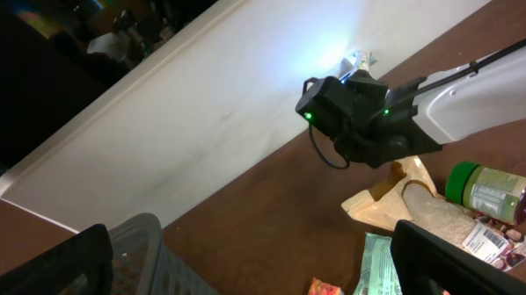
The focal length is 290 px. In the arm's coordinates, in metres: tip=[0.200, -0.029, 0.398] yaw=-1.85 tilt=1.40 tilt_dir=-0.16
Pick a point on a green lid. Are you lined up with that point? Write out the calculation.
Green lid: pixel (464, 168)
Where the gripper would land if lowered vertically: below the image
Offset right in the image ≈ 0.152 m
Offset up in the image ≈ 0.245 m
Image right, in the arm's axes = (cos(yaw), sin(yaw)) = (cos(-1.85), sin(-1.85)) = (-0.276, -0.961)
Image up, in the arm's axes = (-sin(yaw), cos(yaw)) = (0.961, -0.276)
Move = offset right · image right + offset up · image up = 0.152 · (-0.276, -0.961) + 0.245 · (0.961, -0.276) = (0.193, -0.214) m
Goal = tip + move = (0.200, -0.029) + (0.193, -0.214) = (0.393, -0.243) m
Distance to move = √(0.193² + (-0.214)²) = 0.288 m
Lined up (within 0.02 m)? 0.288 ≥ 0.02, so no
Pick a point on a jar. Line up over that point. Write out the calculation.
Jar: pixel (492, 190)
Where the gripper would land if lowered vertically: below the image
Offset right in the image ≈ 0.160 m
Offset up in the image ≈ 0.199 m
Image right, in the arm's axes = (cos(yaw), sin(yaw)) = (cos(-1.85), sin(-1.85)) = (-0.276, -0.961)
Image up, in the arm's axes = (-sin(yaw), cos(yaw)) = (0.961, -0.276)
Move = offset right · image right + offset up · image up = 0.160 · (-0.276, -0.961) + 0.199 · (0.961, -0.276) = (0.147, -0.209) m
Goal = tip + move = (0.200, -0.029) + (0.147, -0.209) = (0.347, -0.238) m
Distance to move = √(0.147² + (-0.209)²) = 0.256 m
Already lined up (within 0.02 m)? 0.256 ≥ 0.02, so no
